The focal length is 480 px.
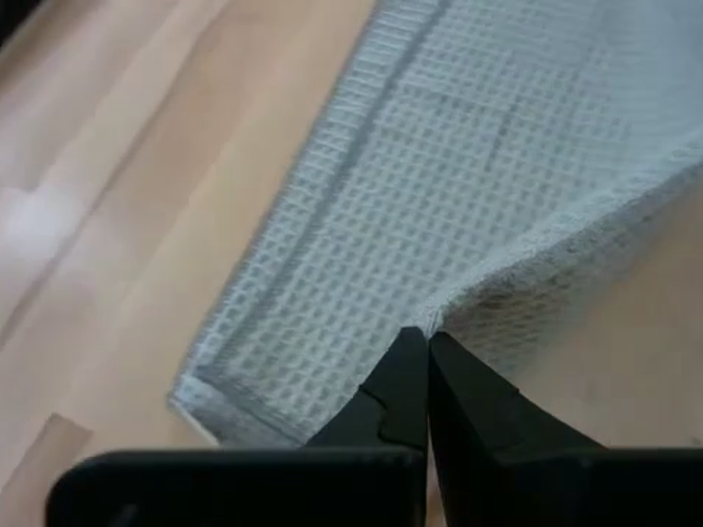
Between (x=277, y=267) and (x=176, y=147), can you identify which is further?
(x=176, y=147)

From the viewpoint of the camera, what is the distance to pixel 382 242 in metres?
0.21

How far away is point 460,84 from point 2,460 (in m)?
0.27

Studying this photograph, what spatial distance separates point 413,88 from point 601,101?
91 millimetres

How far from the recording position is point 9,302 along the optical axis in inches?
9.41

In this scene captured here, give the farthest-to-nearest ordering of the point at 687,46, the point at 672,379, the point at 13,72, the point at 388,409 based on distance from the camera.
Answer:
the point at 13,72, the point at 687,46, the point at 672,379, the point at 388,409

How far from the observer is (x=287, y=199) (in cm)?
23.3

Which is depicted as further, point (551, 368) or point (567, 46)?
point (567, 46)

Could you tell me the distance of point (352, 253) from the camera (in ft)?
0.70

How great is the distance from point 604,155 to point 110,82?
274mm

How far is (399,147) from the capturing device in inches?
9.08

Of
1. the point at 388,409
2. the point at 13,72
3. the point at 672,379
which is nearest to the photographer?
the point at 388,409

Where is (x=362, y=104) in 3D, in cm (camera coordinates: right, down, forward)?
(0.6, -8.2, 24.6)

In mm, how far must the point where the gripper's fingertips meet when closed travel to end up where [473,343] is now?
85

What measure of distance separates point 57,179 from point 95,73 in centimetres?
7.4

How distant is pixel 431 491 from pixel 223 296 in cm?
12.1

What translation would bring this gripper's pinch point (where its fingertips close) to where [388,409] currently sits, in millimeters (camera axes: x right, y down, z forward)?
(-11, 1, -40)

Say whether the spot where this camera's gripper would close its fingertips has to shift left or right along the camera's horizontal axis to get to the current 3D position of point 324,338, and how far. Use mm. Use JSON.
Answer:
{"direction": "left", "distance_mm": 28}

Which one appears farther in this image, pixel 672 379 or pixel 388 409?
pixel 672 379

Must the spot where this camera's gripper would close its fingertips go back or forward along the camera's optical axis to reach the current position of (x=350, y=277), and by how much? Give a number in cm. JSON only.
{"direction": "forward", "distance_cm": 10.1}

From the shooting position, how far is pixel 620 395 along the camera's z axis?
0.570 ft

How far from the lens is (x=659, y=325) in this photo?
181mm

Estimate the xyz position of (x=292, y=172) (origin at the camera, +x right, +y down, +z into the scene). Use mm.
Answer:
(-29, -46, 239)

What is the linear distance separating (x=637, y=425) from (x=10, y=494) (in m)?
0.25

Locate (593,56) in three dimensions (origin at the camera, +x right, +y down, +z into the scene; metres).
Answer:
(0.121, -0.104, 0.230)

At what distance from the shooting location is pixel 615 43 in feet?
0.76

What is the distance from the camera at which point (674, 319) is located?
0.592 feet
